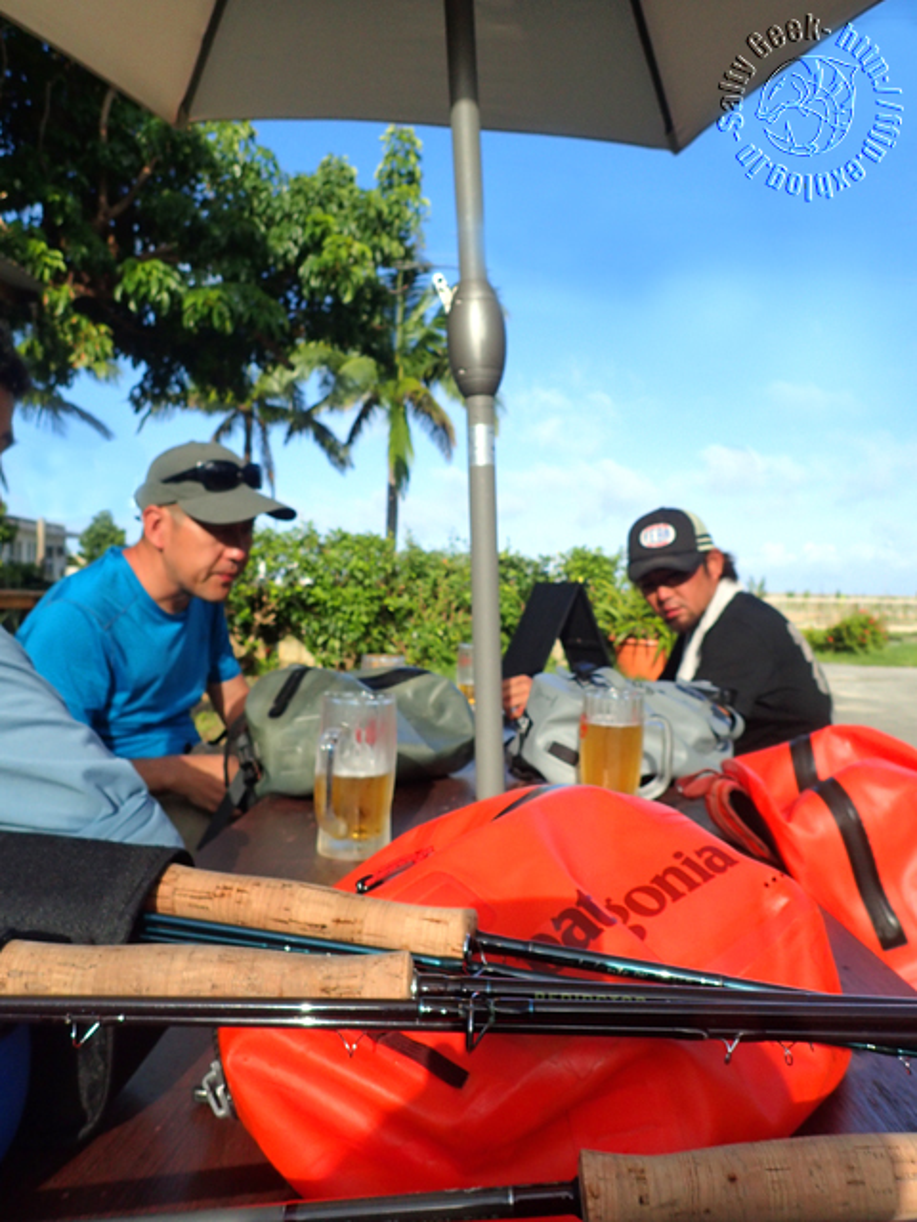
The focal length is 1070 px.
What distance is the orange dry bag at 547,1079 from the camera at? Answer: 0.58 metres
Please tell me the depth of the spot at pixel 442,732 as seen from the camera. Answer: 1.33 metres
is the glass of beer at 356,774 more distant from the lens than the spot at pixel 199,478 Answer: No
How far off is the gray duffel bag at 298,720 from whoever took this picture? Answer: 1.24 metres
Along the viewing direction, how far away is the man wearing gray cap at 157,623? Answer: 1.64 metres
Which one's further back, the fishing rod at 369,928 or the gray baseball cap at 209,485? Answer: The gray baseball cap
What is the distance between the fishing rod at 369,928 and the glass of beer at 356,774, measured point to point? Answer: 0.39 metres
